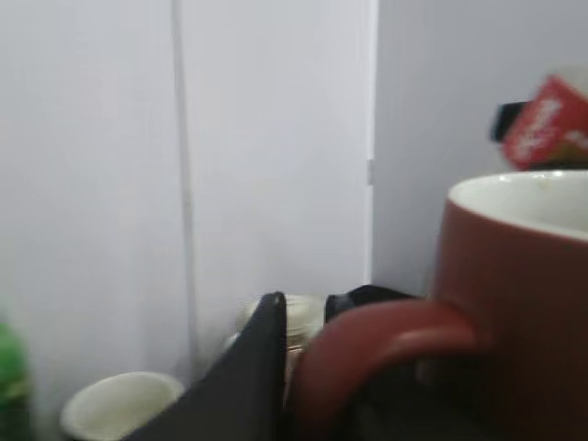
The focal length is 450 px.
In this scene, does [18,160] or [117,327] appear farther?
[117,327]

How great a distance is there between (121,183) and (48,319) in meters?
0.125

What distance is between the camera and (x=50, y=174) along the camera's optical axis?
35.3 cm

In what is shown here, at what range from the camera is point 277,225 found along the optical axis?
0.598 m

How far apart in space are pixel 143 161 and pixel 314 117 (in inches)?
11.72

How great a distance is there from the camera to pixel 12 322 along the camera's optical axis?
0.342 m

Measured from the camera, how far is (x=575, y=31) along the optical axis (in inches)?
23.88

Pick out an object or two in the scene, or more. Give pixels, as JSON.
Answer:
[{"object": "cup", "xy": [519, 303]}, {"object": "handle", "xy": [386, 344]}]

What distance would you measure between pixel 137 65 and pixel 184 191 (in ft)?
0.418

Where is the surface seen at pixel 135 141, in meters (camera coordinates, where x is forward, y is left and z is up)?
(0.411, 0.144, 0.057)

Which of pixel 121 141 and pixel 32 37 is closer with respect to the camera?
pixel 32 37

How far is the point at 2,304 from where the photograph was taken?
0.335 meters

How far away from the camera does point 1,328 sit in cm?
25.2

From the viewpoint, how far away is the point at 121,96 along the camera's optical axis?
0.396m

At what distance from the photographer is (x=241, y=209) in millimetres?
535

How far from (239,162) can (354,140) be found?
0.294 meters

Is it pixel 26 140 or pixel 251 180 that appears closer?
pixel 26 140

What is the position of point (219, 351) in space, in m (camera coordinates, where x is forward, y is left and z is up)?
(0.526, 0.087, -0.170)
